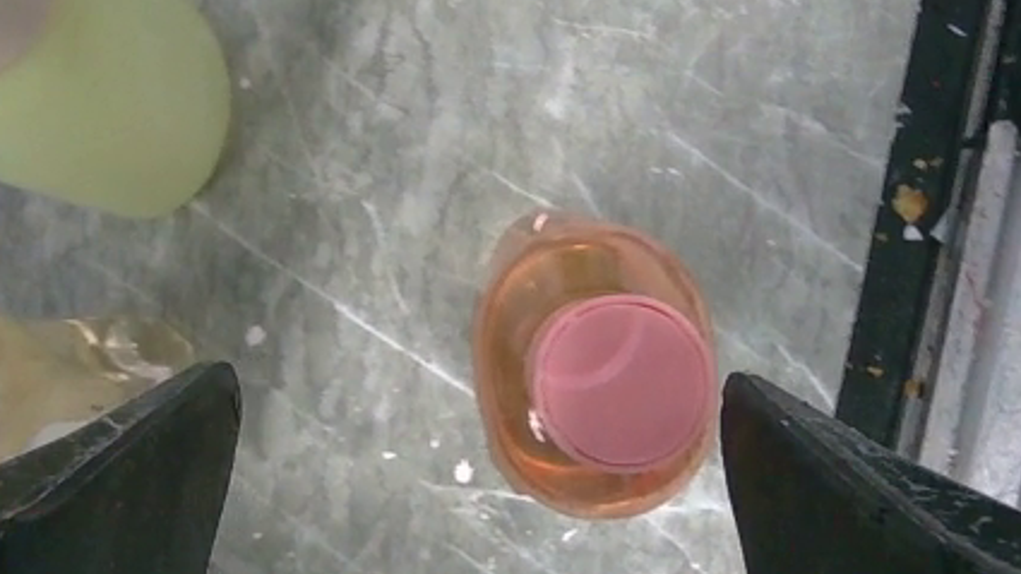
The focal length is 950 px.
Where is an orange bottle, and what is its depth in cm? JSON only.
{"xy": [592, 330], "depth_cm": 15.9}
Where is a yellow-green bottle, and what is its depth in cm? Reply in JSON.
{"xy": [42, 42], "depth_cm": 22.7}
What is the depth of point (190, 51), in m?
0.312
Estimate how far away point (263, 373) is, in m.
0.360
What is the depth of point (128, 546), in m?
0.108
